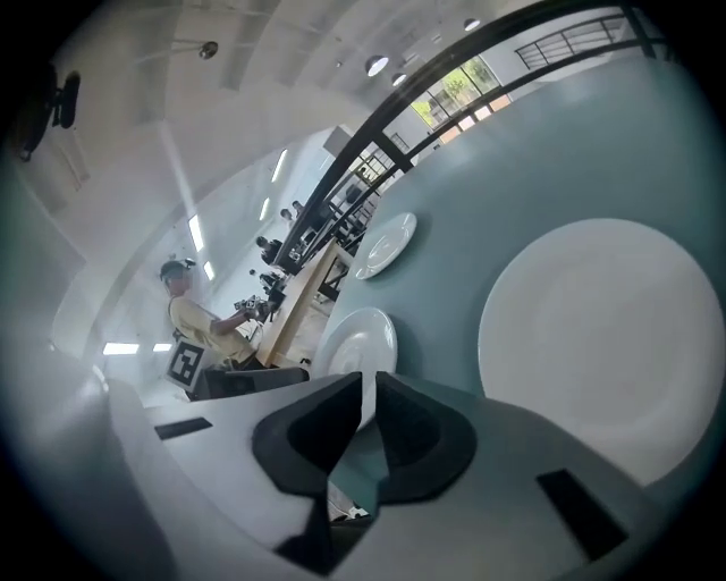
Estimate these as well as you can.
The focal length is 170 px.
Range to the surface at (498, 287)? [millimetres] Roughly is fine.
approx. 103mm
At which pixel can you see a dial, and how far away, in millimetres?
not in view
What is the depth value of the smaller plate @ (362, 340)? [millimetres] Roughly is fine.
approx. 214mm
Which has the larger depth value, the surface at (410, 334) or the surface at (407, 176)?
the surface at (407, 176)
